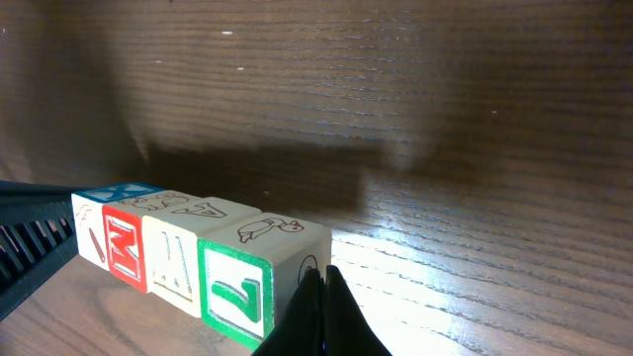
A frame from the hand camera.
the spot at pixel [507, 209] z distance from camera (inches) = 4.6
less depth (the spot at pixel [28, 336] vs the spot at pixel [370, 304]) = spot at pixel [370, 304]
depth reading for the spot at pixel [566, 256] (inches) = 4.4
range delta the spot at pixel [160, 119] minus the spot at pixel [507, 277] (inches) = 1.9
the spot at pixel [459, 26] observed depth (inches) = 4.5
